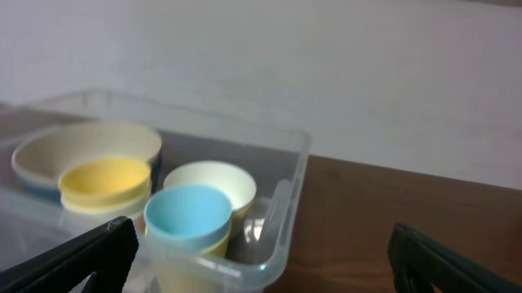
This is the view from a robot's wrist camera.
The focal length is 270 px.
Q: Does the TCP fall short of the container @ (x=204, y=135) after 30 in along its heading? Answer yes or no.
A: no
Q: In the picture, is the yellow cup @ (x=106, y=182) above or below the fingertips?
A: above
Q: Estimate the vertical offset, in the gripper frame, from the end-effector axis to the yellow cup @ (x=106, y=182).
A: 2.9 in down
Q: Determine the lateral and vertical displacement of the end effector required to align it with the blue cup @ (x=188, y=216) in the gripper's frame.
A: 2.8 in left and 3.9 in down
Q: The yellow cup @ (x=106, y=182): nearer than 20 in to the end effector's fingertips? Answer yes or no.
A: yes
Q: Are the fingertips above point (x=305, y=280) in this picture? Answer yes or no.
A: yes
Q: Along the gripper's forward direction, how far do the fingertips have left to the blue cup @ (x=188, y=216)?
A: 5.3 in
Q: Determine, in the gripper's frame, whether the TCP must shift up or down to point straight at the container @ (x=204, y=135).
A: down
